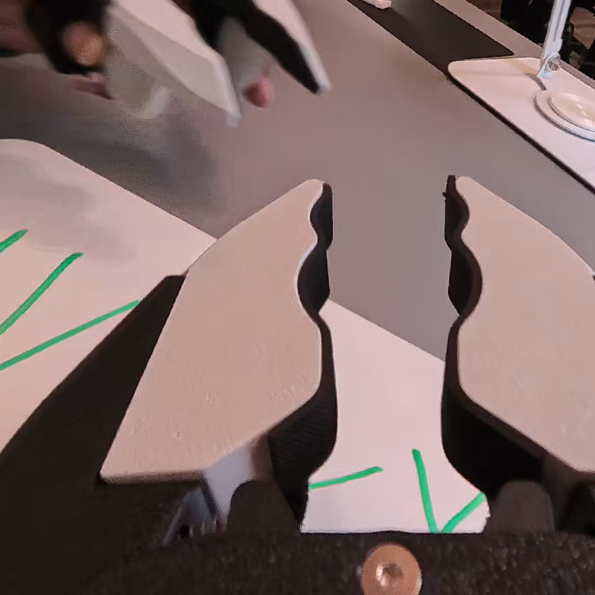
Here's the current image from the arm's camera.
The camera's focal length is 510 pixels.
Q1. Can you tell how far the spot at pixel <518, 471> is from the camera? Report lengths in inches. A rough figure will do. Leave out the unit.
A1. 3

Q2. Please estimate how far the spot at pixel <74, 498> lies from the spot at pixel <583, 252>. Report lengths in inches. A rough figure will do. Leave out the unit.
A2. 12

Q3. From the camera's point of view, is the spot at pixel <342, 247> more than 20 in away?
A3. No

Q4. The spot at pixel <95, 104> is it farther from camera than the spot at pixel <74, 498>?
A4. Yes

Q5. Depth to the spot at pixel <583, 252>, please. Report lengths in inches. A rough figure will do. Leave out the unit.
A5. 12

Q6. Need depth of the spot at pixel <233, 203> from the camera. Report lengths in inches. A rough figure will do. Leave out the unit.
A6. 11

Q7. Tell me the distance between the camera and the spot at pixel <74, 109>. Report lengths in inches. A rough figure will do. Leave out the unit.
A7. 12

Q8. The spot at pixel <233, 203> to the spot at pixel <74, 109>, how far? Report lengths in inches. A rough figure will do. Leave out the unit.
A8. 5

